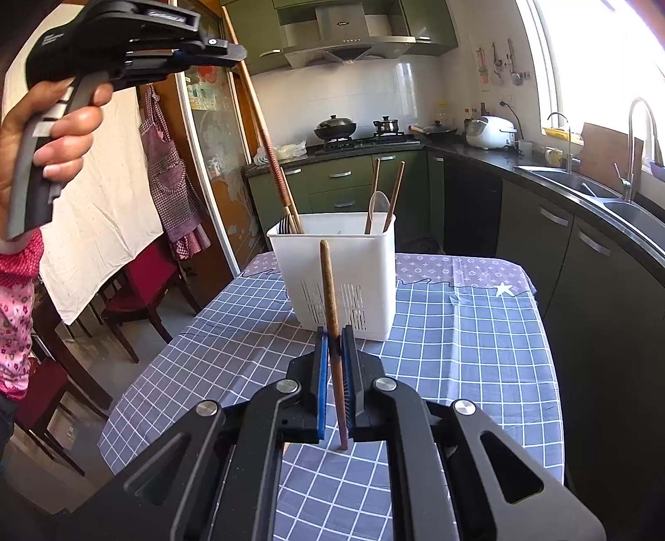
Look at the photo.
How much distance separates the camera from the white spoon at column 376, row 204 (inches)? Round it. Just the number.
11
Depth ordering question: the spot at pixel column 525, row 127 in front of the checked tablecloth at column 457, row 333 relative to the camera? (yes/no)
No.
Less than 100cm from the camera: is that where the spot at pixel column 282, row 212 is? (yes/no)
No.
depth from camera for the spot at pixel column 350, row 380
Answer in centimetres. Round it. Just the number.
8
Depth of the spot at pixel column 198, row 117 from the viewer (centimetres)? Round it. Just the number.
105
